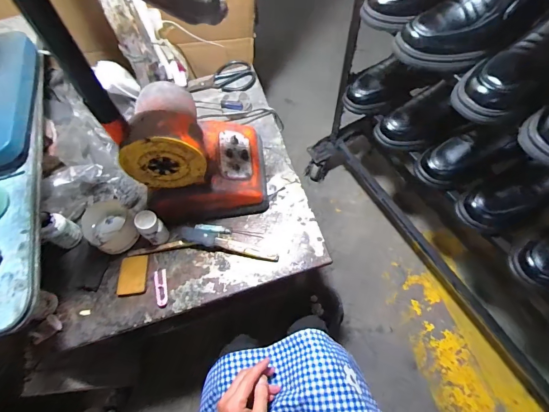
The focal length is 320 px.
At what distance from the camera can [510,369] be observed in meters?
0.83

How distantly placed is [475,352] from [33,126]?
1.14 m

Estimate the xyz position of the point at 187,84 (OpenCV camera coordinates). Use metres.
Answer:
(-0.219, -0.306, 0.812)

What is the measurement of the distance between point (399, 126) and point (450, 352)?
2.040ft

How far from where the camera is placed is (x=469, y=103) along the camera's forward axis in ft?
1.52

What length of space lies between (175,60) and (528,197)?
2.627 feet

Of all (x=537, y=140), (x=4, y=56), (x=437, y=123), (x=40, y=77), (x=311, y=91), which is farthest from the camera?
(x=311, y=91)

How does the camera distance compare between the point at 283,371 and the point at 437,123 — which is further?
the point at 437,123

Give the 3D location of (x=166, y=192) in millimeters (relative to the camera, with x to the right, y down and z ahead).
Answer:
(-193, -24, 574)

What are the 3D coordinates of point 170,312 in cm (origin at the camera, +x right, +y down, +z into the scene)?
(-18.5, 19.0, 57.4)

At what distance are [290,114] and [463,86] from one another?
1134mm

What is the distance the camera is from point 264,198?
0.63 metres

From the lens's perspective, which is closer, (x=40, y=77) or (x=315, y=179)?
(x=40, y=77)

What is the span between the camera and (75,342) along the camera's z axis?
1.784 ft

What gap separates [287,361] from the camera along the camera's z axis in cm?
48.0

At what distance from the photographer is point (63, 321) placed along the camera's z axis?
57.5cm

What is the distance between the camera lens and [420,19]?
19.89 inches

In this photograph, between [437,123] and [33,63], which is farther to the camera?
[437,123]

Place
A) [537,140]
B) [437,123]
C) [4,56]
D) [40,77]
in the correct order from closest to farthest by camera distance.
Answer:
1. [537,140]
2. [4,56]
3. [40,77]
4. [437,123]

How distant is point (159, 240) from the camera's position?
0.62m

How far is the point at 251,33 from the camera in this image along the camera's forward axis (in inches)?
34.15

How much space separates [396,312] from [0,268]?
89.2cm

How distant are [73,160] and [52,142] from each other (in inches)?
1.96
